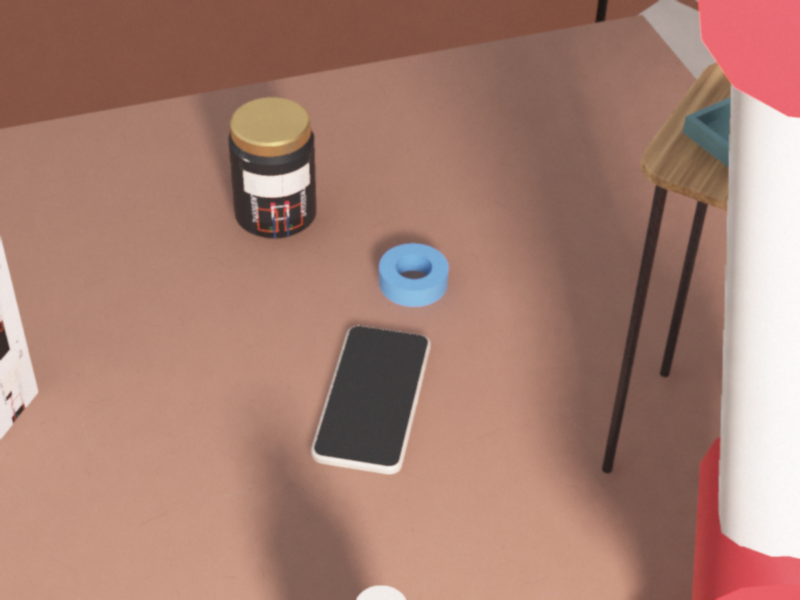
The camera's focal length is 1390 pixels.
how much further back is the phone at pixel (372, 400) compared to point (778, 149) 53.8 cm
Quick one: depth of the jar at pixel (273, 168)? 118.8 cm
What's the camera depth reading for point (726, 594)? 73.6 cm
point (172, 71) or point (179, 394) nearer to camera point (179, 394)
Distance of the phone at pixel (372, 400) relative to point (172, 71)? 153.3 cm
